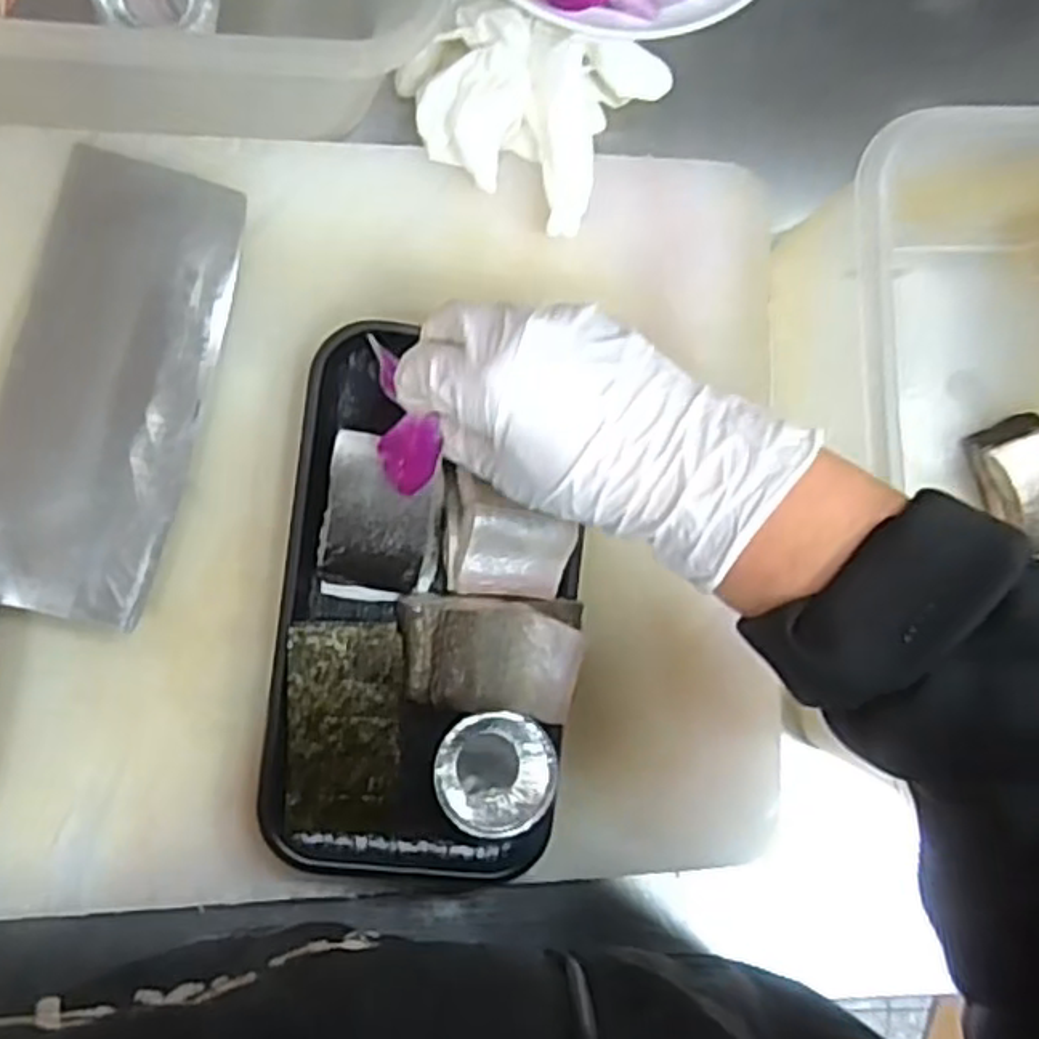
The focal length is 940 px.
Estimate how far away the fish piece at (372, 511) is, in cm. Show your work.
Edge pixels: (379, 436), (356, 587)
Real size: about 6.6 cm
Apparent size = sqrt((379 - 356)^2 + (587 - 436)^2) = 153 px
Distance from the camera = focal length * real size / apparent size = 940 * 6.6 / 153 = 40.5 cm
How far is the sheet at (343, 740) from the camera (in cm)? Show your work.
Edge pixels: (338, 621), (338, 832)
Real size: about 9.2 cm
Apparent size = 832 - 621 = 211 px
Distance from the camera = focal length * real size / apparent size = 940 * 9.2 / 211 = 41.0 cm
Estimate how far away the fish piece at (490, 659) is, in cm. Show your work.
Edge pixels: (403, 656), (581, 663)
Real size: about 7.7 cm
Apparent size = sqrt((581 - 403)^2 + (663 - 656)^2) = 178 px
Distance from the camera = focal length * real size / apparent size = 940 * 7.7 / 178 = 40.7 cm
